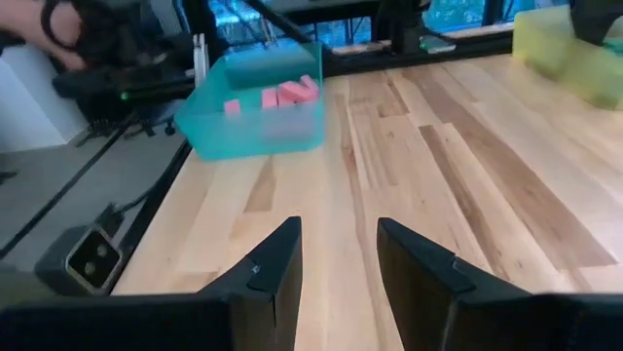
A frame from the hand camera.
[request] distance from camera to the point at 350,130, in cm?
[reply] 43.5 centimeters.
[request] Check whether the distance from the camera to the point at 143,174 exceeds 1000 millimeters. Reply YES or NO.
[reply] YES.
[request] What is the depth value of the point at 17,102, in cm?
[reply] 250.0 centimeters.
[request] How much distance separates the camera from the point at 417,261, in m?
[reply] 0.075 meters.
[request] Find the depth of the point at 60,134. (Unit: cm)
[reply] 269.8 centimeters.
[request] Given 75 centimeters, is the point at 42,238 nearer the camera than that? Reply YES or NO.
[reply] NO.
